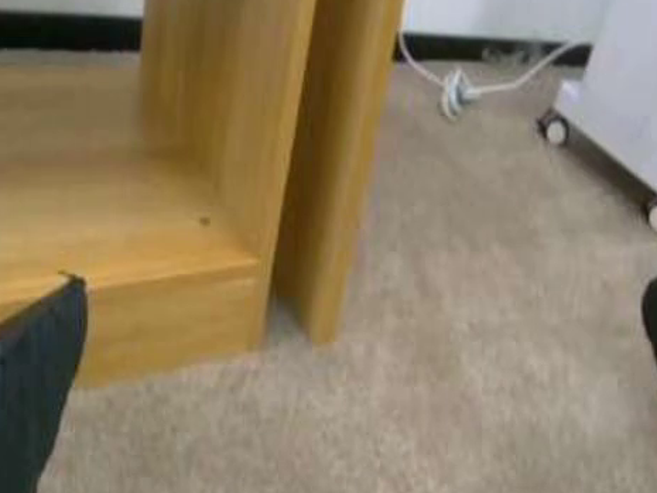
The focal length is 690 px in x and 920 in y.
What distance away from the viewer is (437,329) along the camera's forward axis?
84.6cm

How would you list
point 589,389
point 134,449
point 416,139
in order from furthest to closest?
point 416,139 → point 589,389 → point 134,449

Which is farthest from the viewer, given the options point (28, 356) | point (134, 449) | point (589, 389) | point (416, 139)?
point (416, 139)

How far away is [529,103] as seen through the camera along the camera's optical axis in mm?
1513

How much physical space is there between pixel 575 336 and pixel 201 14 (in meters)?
0.566

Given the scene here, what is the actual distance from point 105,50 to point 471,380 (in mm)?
780

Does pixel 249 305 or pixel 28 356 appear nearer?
pixel 28 356

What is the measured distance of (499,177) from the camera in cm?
120.5

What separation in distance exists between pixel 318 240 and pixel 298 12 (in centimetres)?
19.8

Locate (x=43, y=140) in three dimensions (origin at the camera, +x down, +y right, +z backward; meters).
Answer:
(-0.088, -0.320, -0.760)

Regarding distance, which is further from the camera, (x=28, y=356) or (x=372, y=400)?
(x=372, y=400)

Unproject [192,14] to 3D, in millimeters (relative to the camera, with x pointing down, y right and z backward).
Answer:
(-191, -151, -765)

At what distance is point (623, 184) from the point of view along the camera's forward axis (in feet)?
4.306

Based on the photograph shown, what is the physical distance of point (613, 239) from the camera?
1.140m

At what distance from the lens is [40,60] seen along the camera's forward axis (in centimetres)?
108.4

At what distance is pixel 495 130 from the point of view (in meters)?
1.348

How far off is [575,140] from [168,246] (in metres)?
0.989

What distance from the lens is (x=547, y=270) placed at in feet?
3.321

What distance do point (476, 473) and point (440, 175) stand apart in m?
0.529

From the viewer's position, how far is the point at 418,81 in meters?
1.439

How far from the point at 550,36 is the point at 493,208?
784mm

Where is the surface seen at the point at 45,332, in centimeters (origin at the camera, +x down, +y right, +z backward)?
(1.0, -4.4, -10.3)

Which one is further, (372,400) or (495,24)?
(495,24)
